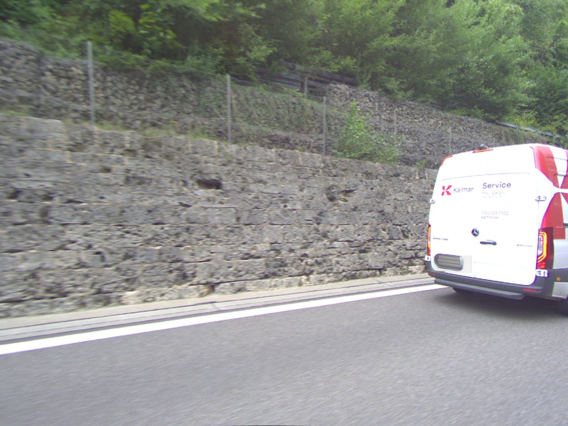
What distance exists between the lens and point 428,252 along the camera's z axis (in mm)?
5140

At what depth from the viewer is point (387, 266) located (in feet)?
18.9

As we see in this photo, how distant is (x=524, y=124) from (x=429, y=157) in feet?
59.1

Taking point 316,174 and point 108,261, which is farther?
point 316,174

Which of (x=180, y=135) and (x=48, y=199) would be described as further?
(x=180, y=135)

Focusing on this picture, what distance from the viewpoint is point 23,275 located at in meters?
4.69

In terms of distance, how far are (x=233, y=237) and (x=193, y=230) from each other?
0.77m

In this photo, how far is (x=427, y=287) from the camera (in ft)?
16.7

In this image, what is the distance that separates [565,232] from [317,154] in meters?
4.64

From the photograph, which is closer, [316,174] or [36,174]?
[36,174]

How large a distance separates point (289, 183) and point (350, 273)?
2.37m

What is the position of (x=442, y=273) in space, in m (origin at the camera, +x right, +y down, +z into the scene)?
(2.21, 0.82, 4.98)

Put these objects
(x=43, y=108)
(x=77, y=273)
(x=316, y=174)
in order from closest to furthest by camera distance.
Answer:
(x=77, y=273), (x=43, y=108), (x=316, y=174)

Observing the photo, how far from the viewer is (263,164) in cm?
726

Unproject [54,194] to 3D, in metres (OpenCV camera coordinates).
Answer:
(-3.42, -0.26, 5.08)

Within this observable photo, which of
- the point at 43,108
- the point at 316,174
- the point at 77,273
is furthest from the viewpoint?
the point at 316,174

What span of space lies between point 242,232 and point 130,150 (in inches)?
94.4

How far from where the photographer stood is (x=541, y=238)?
16.3ft

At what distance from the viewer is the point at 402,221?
5523 millimetres

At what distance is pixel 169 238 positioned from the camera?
5.79 metres

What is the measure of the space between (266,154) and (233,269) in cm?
246

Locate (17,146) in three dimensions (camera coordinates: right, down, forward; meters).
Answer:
(-3.90, -0.93, 4.98)

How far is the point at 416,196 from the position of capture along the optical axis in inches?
210
